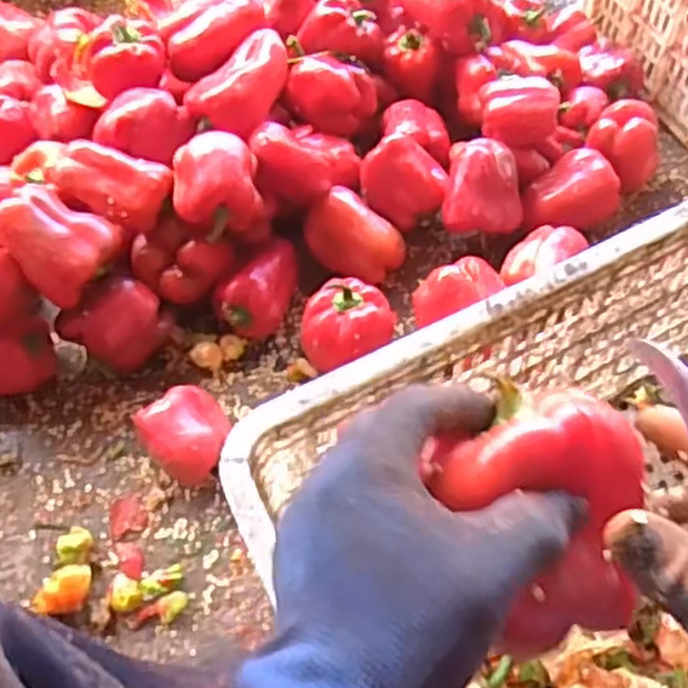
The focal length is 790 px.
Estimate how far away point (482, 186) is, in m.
0.808
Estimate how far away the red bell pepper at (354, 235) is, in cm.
83.9
